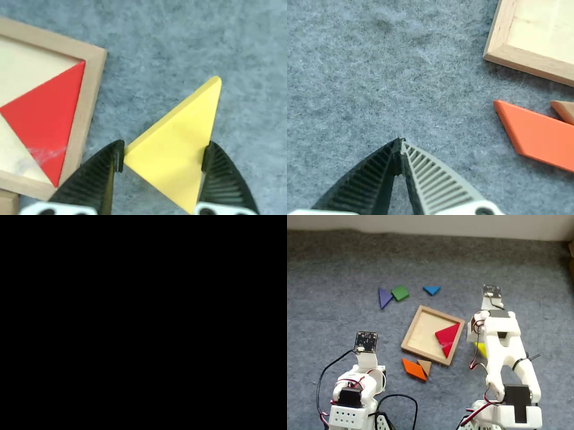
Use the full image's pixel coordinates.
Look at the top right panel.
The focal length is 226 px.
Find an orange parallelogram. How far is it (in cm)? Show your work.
Position in the image: (539, 136)
Opposite edges: (527, 156), (541, 114)
Apparent span = √((541 − 527)² + (156 − 114)²) = 44 px
Actual span ≈ 2.5 cm
Depth = focal length × actual span / apparent span = 226 × 2.5 / 44 = 12.8 cm
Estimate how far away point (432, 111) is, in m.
0.14
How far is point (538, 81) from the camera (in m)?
0.14
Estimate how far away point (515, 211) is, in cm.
13.3
